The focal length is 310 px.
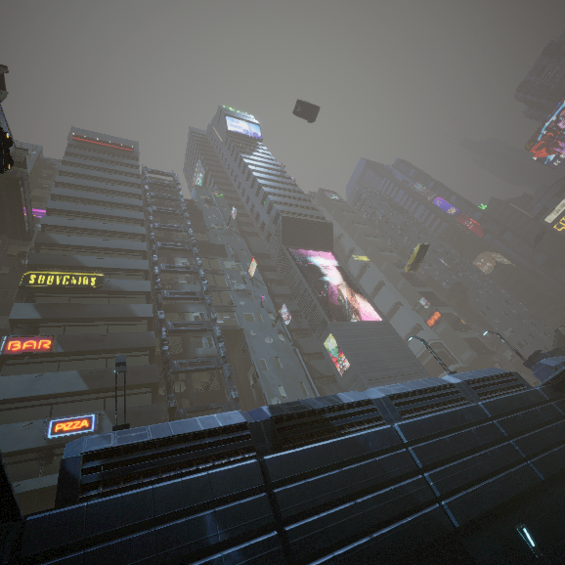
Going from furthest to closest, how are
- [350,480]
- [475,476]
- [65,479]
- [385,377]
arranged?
1. [385,377]
2. [475,476]
3. [350,480]
4. [65,479]

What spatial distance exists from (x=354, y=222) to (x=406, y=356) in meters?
50.3

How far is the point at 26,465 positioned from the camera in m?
15.5

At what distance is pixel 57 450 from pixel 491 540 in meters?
19.8

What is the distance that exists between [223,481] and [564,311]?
101 m

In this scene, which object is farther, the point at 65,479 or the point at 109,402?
the point at 109,402

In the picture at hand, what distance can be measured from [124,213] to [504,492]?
1489 inches

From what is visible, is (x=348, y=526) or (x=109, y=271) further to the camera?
(x=109, y=271)

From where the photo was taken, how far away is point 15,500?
21.8 feet

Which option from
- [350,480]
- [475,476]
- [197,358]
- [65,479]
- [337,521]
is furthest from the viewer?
[197,358]

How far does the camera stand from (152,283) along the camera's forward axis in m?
32.0

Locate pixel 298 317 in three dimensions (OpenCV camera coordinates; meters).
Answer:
(1.99, 4.32, 39.31)

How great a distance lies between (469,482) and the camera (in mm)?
12032

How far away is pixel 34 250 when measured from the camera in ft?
98.5

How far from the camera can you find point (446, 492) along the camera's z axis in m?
11.4

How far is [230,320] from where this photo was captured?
32053 millimetres

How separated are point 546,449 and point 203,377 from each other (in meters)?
23.2

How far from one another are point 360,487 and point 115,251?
28.5 m

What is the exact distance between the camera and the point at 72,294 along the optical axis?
79.7ft

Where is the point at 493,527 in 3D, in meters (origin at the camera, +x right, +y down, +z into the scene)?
(7.42, 8.63, 11.19)

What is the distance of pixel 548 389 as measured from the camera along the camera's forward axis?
19025 mm

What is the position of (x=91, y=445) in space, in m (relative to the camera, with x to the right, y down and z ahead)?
(-5.64, 4.79, 9.19)

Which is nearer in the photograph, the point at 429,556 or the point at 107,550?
the point at 107,550
